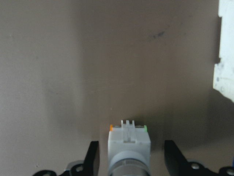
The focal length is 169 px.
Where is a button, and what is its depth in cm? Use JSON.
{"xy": [128, 141], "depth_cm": 11.9}
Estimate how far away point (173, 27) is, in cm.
13.1
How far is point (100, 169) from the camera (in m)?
0.115
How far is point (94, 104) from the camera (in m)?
0.147
